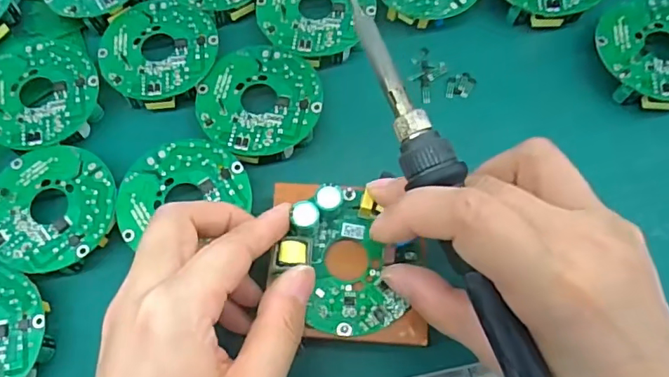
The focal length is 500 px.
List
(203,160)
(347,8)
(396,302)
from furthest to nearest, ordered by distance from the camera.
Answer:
(347,8)
(203,160)
(396,302)

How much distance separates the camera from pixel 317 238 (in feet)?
0.748

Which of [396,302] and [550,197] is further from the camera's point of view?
[396,302]

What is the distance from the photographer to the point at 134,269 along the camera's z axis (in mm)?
181

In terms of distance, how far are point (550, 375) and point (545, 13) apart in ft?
0.649

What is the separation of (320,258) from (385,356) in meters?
0.053

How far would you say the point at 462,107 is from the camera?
279 mm

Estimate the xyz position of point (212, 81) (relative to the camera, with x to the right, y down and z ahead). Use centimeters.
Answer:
(-6.6, -5.7, 26.2)

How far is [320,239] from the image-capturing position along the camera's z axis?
0.228m

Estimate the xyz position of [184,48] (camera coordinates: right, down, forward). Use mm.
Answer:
(-82, -76, 267)

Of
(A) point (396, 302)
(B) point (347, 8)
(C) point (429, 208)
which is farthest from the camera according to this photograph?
(B) point (347, 8)

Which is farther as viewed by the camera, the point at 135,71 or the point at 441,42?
the point at 441,42

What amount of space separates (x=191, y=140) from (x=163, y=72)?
4.4 cm

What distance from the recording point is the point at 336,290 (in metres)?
0.220

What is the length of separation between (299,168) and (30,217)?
137 millimetres

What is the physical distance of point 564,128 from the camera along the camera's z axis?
28.0 cm

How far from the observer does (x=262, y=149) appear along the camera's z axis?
249 mm

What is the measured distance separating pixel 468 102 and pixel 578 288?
143 mm

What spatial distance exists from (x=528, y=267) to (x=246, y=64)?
177mm

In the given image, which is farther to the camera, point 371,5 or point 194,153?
point 371,5

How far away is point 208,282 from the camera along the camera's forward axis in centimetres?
16.8

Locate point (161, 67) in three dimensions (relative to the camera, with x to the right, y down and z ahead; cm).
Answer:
(-9.4, -6.5, 26.2)

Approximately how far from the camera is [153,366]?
151 mm
